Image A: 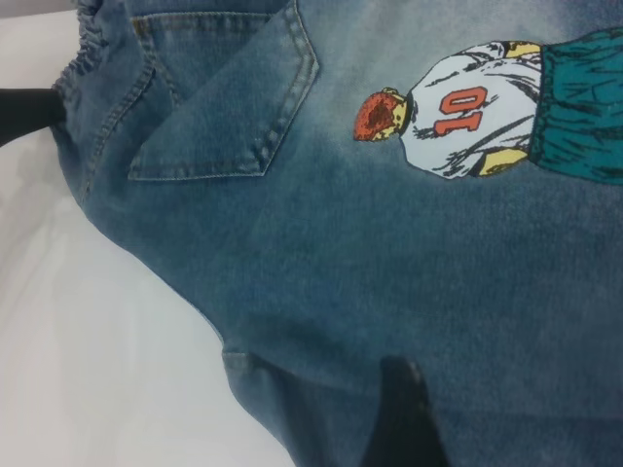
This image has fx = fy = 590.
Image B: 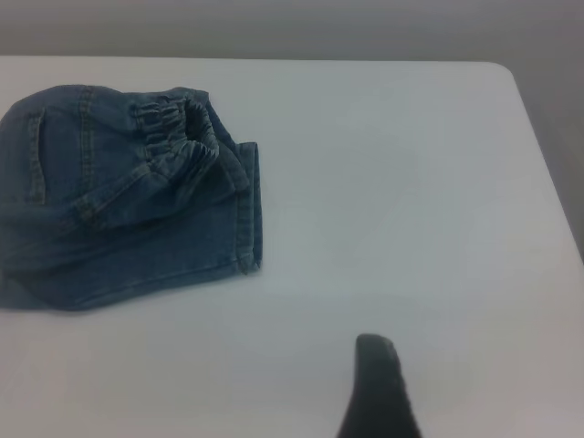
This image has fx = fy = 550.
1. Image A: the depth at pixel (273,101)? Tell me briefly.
The distance from the camera to pixel (273,101) is 18.7 cm.
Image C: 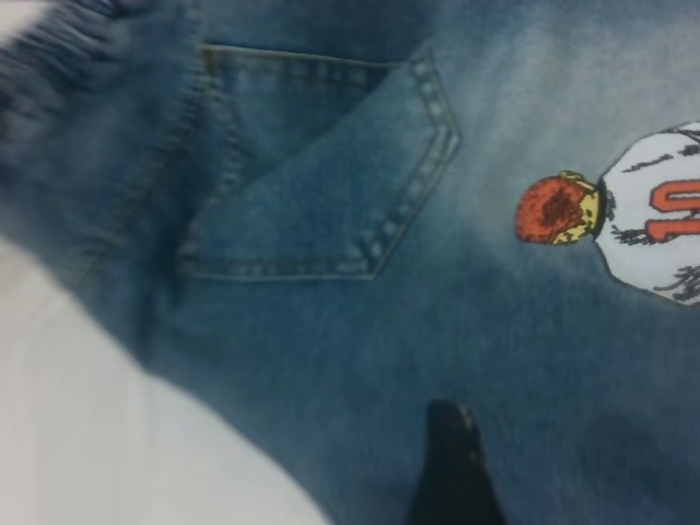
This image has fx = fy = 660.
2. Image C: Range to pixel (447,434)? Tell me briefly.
Pixel (447,434) lies at roughly 10.9 cm from the camera.
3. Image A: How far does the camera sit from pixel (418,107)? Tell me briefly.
The photo places pixel (418,107) at a depth of 16.8 cm.
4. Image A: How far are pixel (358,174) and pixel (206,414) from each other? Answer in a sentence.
A straight line from pixel (358,174) to pixel (206,414) would be 17.1 cm long.
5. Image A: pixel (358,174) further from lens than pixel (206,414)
No.
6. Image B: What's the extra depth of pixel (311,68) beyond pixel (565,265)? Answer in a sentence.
Subtracting the depth of pixel (565,265) from that of pixel (311,68) gives 19.1 cm.
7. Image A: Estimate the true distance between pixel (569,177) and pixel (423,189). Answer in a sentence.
The segment joining pixel (569,177) and pixel (423,189) has a length of 3.6 cm.
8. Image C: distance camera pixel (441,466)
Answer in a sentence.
The estimated depth of pixel (441,466) from the camera is 9.9 cm.
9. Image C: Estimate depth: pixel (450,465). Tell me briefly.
From the lens, pixel (450,465) is about 9.9 cm away.
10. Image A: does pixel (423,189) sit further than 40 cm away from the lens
No.
